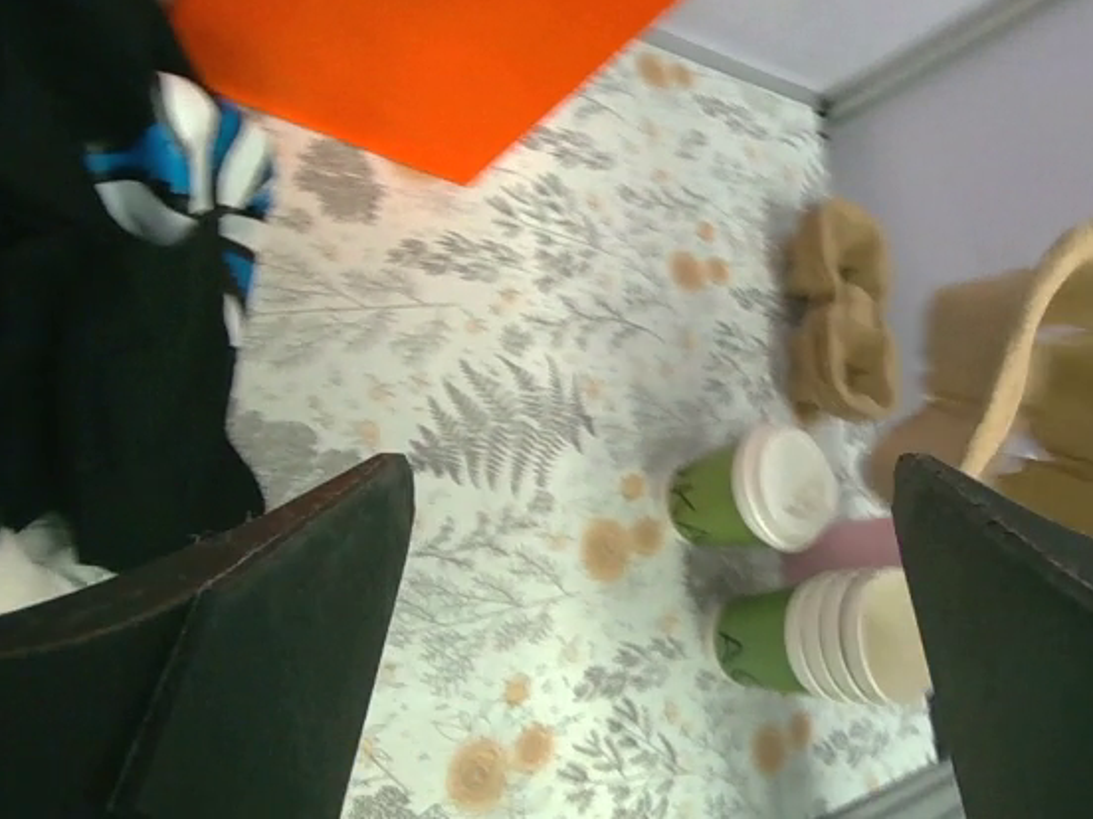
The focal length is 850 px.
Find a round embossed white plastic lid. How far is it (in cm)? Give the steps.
Location: (785, 473)
Edges: (746, 437), (819, 533)
Size in the image = sqrt((819 - 746)**2 + (533 - 437)**2) = 121 px
Real size ~ 8.7 cm
Depth = focal length * real size / size in the image = 850 * 8.7 / 121 = 61.1 cm
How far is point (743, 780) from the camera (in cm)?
65.4
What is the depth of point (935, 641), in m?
0.128
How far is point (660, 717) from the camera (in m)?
0.619
